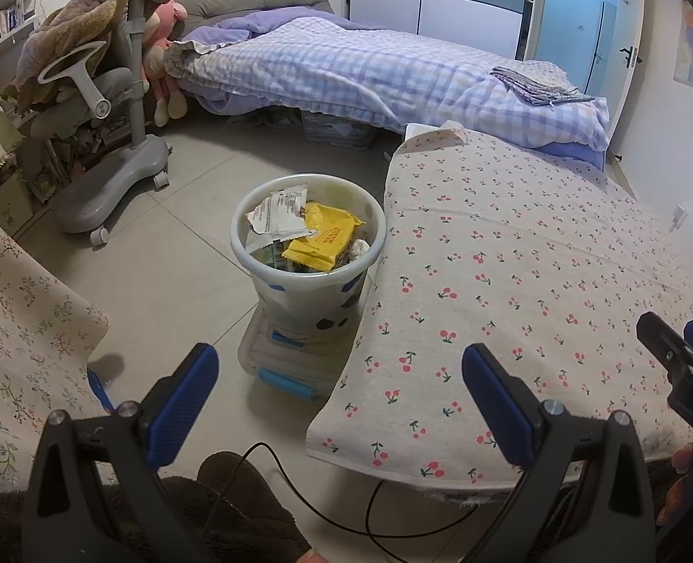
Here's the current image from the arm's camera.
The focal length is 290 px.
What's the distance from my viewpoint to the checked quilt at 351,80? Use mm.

639 millimetres, roughly.

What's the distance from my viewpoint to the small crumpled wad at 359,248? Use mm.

334 millimetres, roughly.

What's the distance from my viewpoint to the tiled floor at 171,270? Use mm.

661 millimetres, roughly.

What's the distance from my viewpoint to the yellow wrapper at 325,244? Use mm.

320 millimetres, roughly.

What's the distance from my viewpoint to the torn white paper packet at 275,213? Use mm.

335 millimetres, roughly.

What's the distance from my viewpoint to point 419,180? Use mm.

391 millimetres, roughly.

